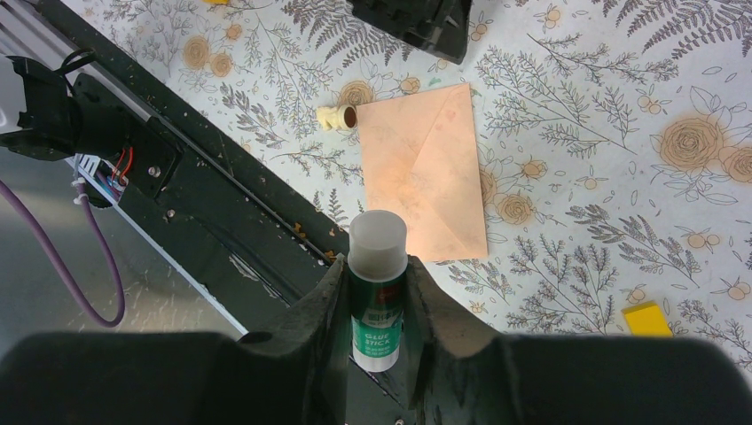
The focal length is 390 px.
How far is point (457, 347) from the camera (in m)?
0.06
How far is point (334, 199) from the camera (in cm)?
39.8
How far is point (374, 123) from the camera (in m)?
0.38
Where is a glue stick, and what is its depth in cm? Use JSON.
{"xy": [377, 257], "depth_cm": 11.4}
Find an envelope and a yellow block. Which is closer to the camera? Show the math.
Envelope: at (416, 127), depth ~ 36.6 cm
Yellow block: at (643, 316), depth ~ 30.4 cm
Depths: 30.4 < 36.6
Answer: yellow block
